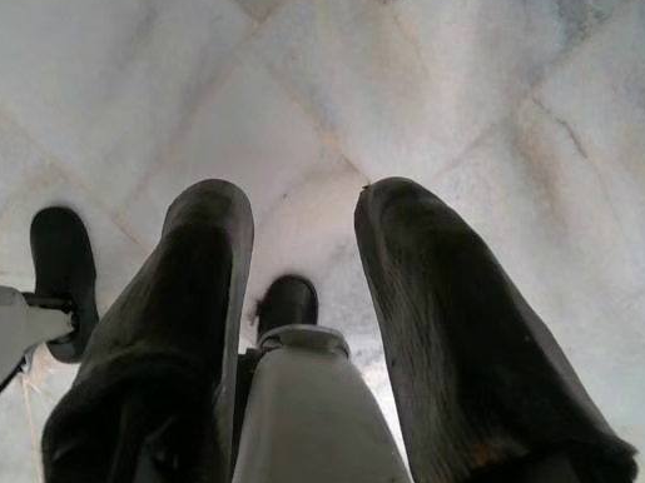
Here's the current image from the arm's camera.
Input: What's the depth of the spot at (137, 232) in this frame?
A. 622 mm B. 1037 mm C. 1729 mm
Output: A.
Input: Who's farther from the camera here, the spot at (143, 30) or the spot at (486, 252)?
A. the spot at (143, 30) B. the spot at (486, 252)
Output: A.
Input: How far away does the spot at (619, 189) sit from the point where this was shot?
A. 300 mm B. 440 mm C. 646 mm D. 205 mm
Output: C.
Input: Is the camera more than 300 mm away from the spot at (465, 174)?
A. Yes B. No
Output: A.
